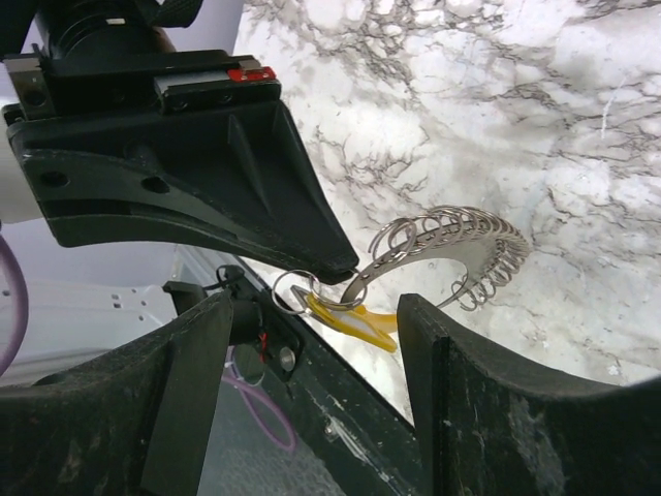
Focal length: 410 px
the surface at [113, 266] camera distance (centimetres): 71.4
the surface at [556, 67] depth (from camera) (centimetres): 29.3
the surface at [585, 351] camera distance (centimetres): 28.1
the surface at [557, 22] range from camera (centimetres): 29.3
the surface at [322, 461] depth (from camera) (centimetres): 47.6
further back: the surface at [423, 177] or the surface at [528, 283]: surface at [423, 177]
